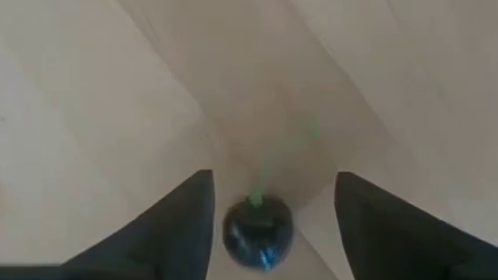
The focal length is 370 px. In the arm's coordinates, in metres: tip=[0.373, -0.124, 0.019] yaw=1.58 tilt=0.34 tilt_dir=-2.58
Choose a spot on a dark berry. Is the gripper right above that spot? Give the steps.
Dark berry: at (256, 235)
Where the gripper would land: (286, 175)
Offset right in the image ≈ -0.008 m
Offset up in the image ≈ -0.017 m
Image right, in the arm's axes = (cos(yaw), sin(yaw)) = (cos(1.58), sin(1.58)) = (-0.009, 1.000)
Image up, in the arm's axes = (-sin(yaw), cos(yaw)) = (-1.000, -0.009)
Move = offset right * image right + offset up * image up = -0.008 * (-0.009, 1.000) + (-0.017) * (-1.000, -0.009) = (0.017, -0.008) m
New position = tip + move = (0.373, -0.124) + (0.017, -0.008) = (0.390, -0.132) m
Length of the move = sqrt(0.017^2 + (-0.008)^2) = 0.019 m
Lined up (within 0.02 m)? 0.019 < 0.02, so yes
